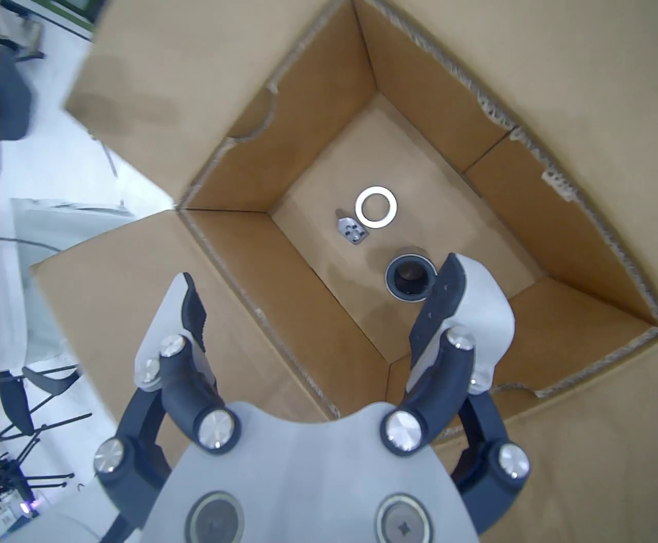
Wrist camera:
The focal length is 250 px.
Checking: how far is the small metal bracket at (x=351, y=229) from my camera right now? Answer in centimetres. Looks like 31 centimetres.
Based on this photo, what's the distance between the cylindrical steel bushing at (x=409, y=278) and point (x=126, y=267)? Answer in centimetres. 30 centimetres
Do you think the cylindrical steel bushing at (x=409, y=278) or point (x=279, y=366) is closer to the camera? point (x=279, y=366)
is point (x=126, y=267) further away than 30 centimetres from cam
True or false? False.
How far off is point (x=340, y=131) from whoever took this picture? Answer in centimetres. Roughly 31 centimetres from the viewpoint.
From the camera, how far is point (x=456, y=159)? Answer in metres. Maybe 0.25 metres.
